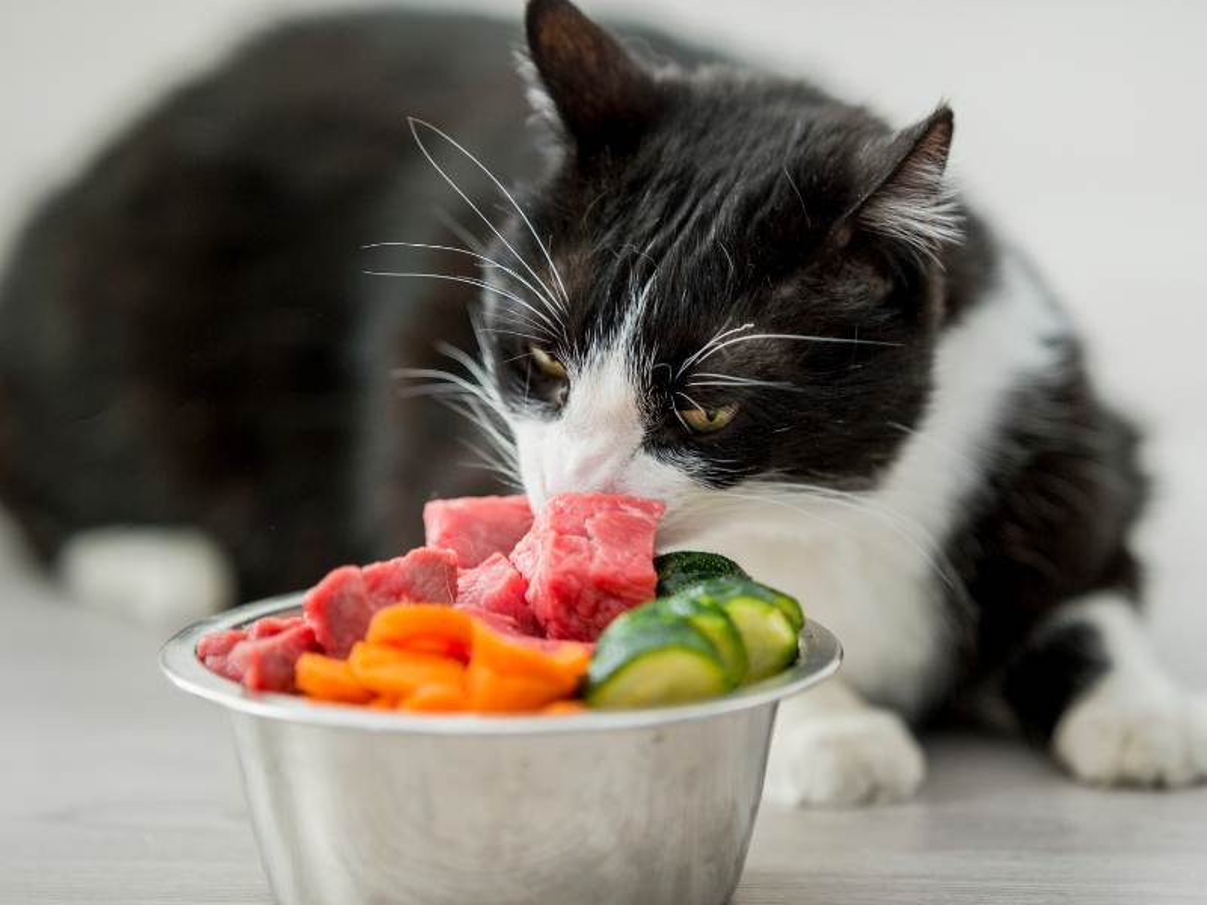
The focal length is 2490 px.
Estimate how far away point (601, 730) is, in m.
0.50
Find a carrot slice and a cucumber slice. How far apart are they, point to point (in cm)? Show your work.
Carrot slice: pixel (531, 656), depth ~ 50.7 cm
Cucumber slice: pixel (654, 662), depth ~ 50.7 cm
Offset in the image plane ~ 2.5 cm
Depth offset = 50.7 - 50.7 = 0.0 cm
Distance = sqrt(offset in the image plane**2 + depth offset**2) = sqrt(2.5**2 + 0.0**2) = 2.5 cm
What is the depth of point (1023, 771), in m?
0.68
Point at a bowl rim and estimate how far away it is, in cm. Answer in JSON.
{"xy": [466, 726], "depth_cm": 49.5}
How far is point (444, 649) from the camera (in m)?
0.53
